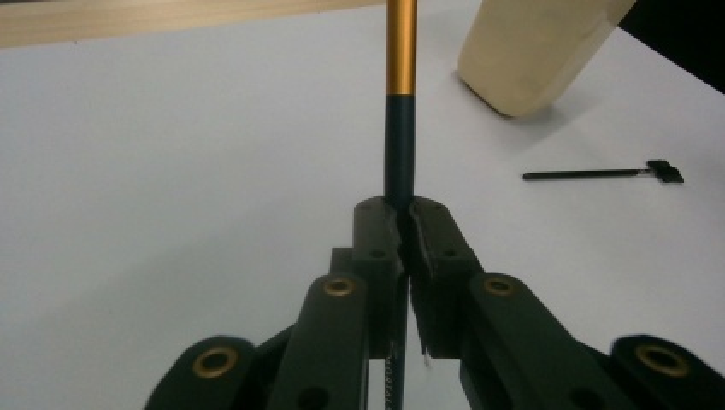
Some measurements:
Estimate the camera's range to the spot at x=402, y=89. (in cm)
8.3
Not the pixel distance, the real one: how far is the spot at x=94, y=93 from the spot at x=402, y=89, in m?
0.246
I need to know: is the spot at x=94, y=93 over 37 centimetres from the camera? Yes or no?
No
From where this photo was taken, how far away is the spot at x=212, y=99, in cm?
25.8
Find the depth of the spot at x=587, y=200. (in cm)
28.1
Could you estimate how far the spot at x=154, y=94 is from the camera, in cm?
24.9
